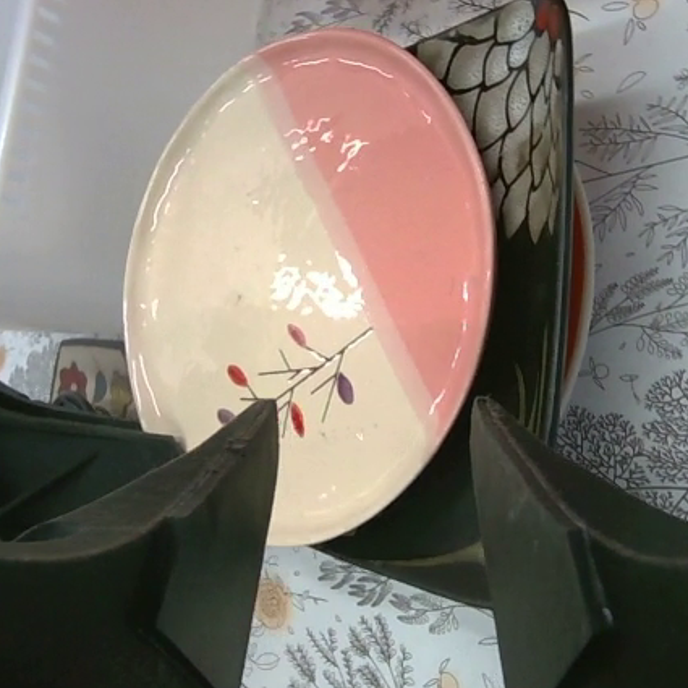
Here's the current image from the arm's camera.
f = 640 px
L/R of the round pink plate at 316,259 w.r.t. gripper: left
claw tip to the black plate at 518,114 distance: 0.105 m
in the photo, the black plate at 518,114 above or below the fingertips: above
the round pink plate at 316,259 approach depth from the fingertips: 0.096 m
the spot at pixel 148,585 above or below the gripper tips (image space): below
